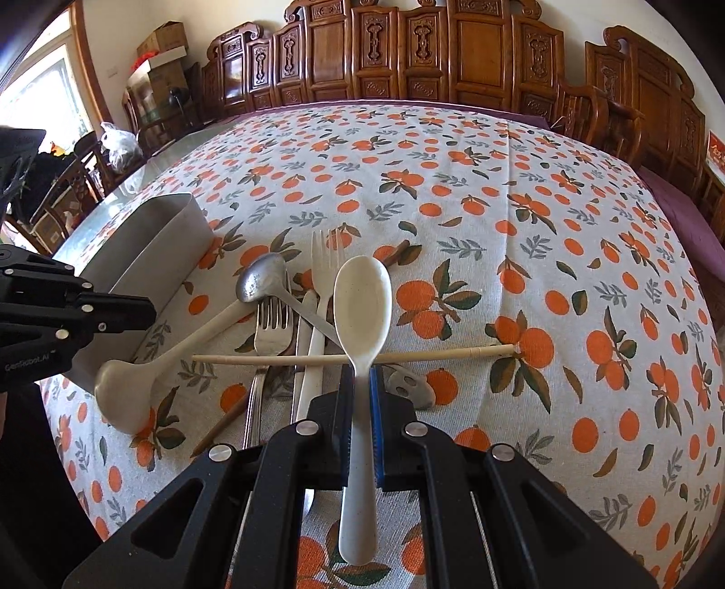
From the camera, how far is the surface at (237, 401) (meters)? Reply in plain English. The surface at (237, 401) lies at roughly 0.150 m from the camera.
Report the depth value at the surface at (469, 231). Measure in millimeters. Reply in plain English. Measured from the camera, the surface at (469, 231) is 215 mm away.
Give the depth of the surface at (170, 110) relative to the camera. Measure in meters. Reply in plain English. The estimated depth of the surface at (170, 110) from the camera is 1.165 m.
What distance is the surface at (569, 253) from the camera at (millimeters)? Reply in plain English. From the viewpoint of this photo, the surface at (569, 253) is 188 mm away.
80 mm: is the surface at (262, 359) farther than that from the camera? yes
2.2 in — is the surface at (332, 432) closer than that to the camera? no
